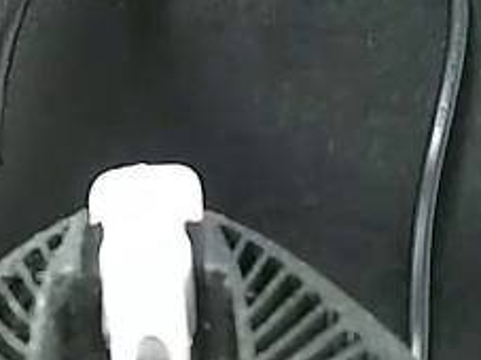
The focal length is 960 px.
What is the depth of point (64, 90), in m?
0.255
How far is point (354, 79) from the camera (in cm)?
25.7
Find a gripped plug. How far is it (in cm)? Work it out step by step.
Pixel: (145, 272)
Edges: (101, 282), (194, 273)
Apparent size = √((194 - 101)² + (282 - 273)²) = 93 px
True size ≈ 1.2 cm
Depth = focal length · true size / apparent size = 960 · 1.2 / 93 = 12.4 cm
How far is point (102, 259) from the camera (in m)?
0.127
